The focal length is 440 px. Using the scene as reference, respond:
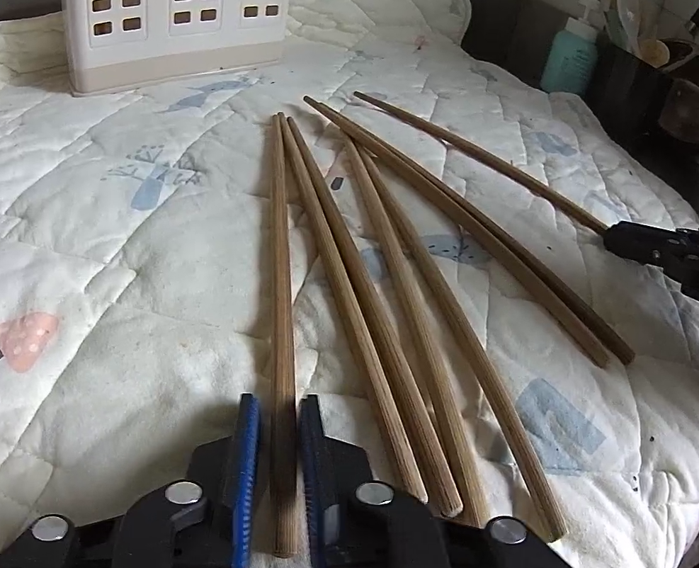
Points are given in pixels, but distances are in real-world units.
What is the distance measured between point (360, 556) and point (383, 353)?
0.085m

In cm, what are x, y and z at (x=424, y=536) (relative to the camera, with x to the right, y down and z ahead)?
(1.5, 4.3, 6.6)

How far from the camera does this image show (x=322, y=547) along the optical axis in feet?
0.221

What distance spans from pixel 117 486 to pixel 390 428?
0.265 ft

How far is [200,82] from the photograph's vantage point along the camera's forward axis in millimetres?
298

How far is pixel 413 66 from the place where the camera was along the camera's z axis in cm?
42.4

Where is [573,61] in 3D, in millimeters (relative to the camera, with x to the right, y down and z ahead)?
(312, -295, 477)

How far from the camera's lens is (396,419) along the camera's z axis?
0.422ft

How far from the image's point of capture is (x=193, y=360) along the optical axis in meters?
0.132

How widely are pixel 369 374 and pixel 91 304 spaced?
0.331ft

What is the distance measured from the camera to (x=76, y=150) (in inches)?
8.14

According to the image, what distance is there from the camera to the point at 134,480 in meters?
0.100

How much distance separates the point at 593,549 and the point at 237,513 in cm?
11.6

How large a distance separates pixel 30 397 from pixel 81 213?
0.095m

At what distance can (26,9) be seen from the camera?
248mm

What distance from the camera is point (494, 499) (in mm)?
117

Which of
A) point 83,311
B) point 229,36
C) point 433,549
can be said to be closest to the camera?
point 433,549

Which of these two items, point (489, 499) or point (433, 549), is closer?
point (433, 549)

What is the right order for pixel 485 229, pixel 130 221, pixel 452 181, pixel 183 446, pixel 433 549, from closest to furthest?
pixel 433 549, pixel 183 446, pixel 130 221, pixel 485 229, pixel 452 181

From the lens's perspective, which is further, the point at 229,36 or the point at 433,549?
the point at 229,36

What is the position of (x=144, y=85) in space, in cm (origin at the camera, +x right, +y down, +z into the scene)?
(-15.2, -15.6, 28.4)

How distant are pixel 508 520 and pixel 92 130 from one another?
0.282 metres

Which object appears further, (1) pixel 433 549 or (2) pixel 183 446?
(2) pixel 183 446
